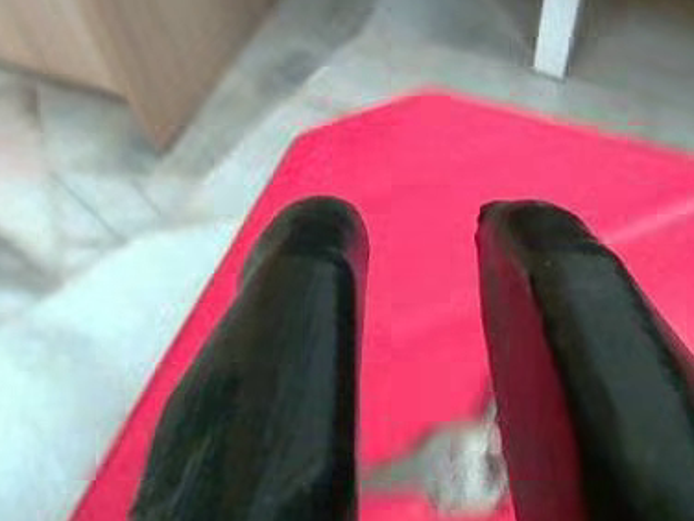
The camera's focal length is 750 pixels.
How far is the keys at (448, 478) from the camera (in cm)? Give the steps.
Physical size ≈ 2.2 cm
Endpoints: (423, 436), (473, 517)
Apparent size = sqrt((473 - 423)^2 + (517 - 436)^2) = 95 px
Depth = focal length * physical size / apparent size = 750 * 2.2 / 95 = 17.4 cm
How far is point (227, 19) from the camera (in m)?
0.853
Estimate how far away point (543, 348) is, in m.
0.067
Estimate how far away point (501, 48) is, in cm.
89.9
